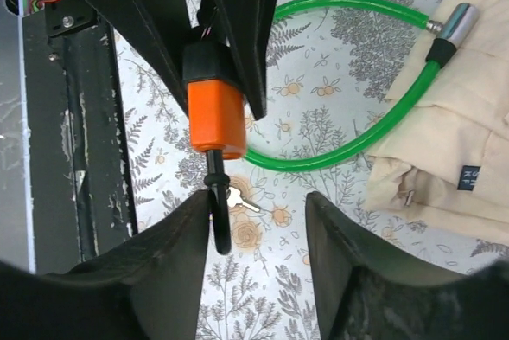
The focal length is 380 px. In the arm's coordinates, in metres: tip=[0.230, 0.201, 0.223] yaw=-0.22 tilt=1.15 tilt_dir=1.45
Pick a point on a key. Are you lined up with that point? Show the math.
Key: at (239, 201)
Where the gripper would land, going straight down: (312, 231)
Offset right in the picture ≈ -0.072 m
Offset up in the picture ≈ 0.031 m
Picture right, in the arm's axes = (cos(yaw), sin(yaw)) = (cos(-0.22), sin(-0.22)) = (0.976, -0.218)
Picture up, in the arm's axes = (-sin(yaw), cos(yaw)) = (0.218, 0.976)
Move = offset right × picture right + offset up × picture up = -0.072 × (0.976, -0.218) + 0.031 × (0.218, 0.976) = (-0.064, 0.046) m
Target = tip + move = (0.230, 0.201) + (-0.064, 0.046) = (0.166, 0.247) m
Length of the move = √((-0.064)² + 0.046²) = 0.079 m
Lined up (within 0.02 m)? 0.079 ≥ 0.02, so no
